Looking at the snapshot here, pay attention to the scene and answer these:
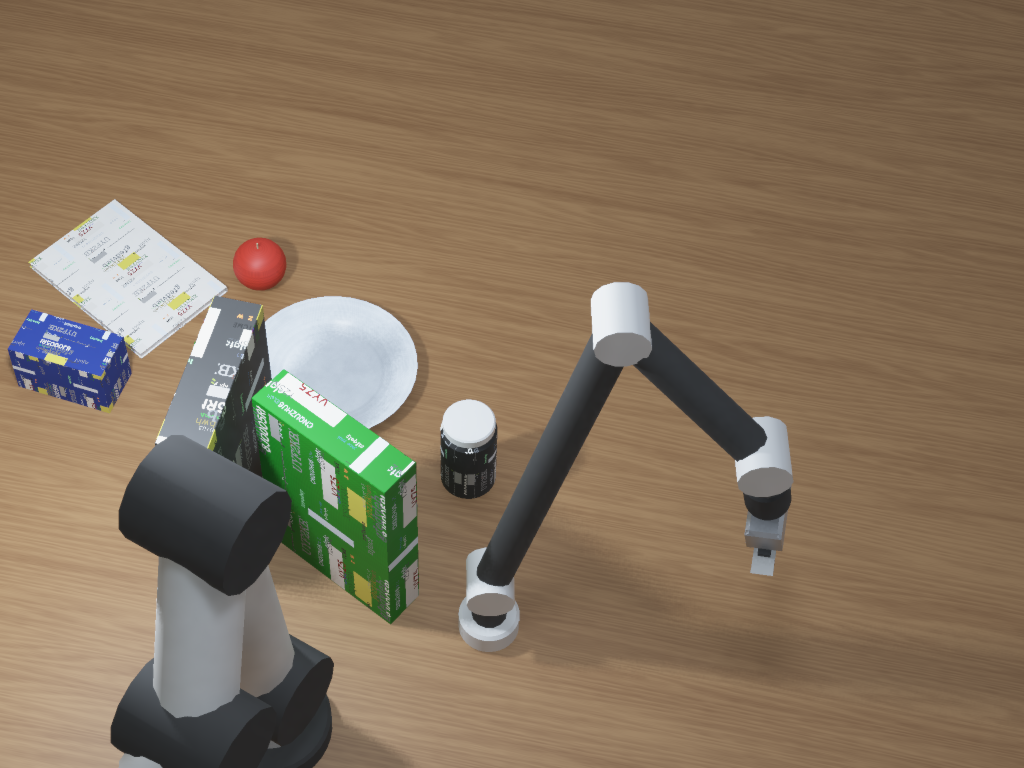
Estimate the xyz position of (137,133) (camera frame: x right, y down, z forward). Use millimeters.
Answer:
(-531, -355, 2810)

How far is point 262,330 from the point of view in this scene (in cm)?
229.8

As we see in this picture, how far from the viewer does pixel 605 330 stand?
185.5 centimetres

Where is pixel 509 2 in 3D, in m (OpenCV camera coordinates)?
(-0.004, -0.574, 2.984)

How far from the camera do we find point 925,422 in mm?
2557

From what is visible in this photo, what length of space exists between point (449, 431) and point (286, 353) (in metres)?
0.32

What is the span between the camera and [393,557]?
2251 millimetres

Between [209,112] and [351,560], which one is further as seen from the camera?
[209,112]

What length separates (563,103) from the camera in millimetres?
2867

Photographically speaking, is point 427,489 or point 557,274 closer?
point 427,489

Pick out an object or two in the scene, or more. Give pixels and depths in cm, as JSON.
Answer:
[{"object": "jar", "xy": [468, 449], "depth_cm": 237.9}, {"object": "plate", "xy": [345, 354], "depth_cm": 259.0}]

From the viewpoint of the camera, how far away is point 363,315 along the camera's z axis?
2.61 meters

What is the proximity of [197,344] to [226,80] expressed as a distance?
751 millimetres

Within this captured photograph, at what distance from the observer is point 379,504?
2.15m

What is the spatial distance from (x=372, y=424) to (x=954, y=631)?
75.9cm

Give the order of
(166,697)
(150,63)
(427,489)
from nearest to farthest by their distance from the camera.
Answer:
1. (166,697)
2. (427,489)
3. (150,63)

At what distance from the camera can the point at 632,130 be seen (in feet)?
9.32

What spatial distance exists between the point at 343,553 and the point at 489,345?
0.42 metres
